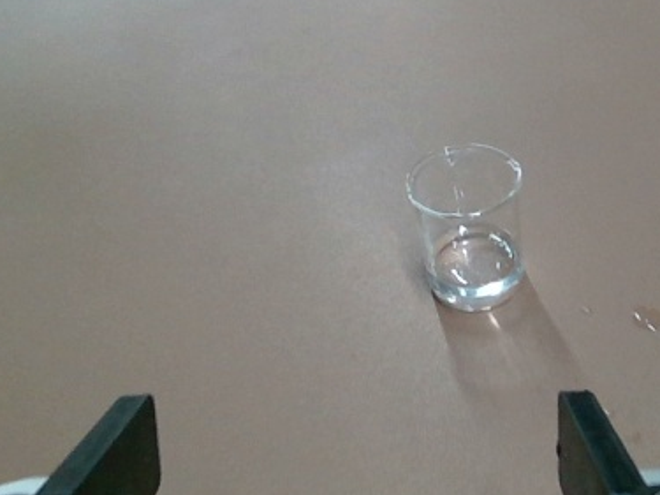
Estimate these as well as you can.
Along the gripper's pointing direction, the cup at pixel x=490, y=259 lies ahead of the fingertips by 12.5 cm.
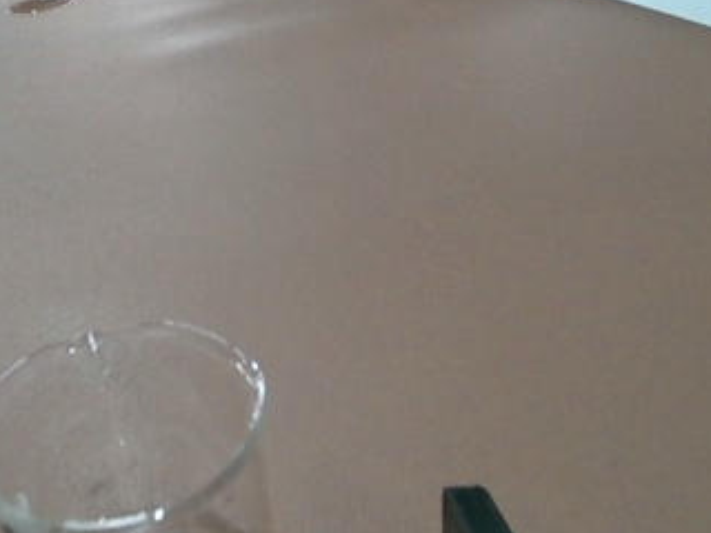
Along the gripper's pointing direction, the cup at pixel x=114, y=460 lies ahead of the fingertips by 3.6 cm.
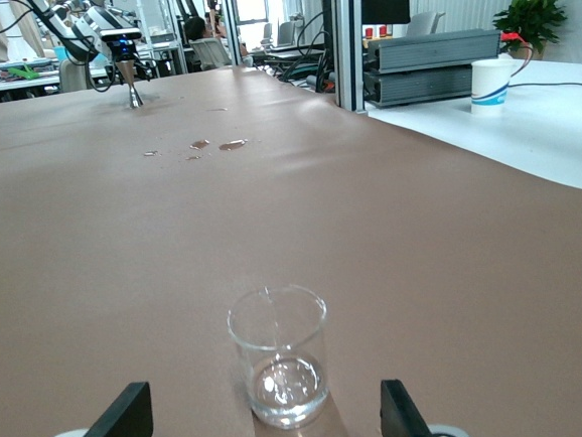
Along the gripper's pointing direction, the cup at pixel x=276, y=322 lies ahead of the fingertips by 6.1 cm.
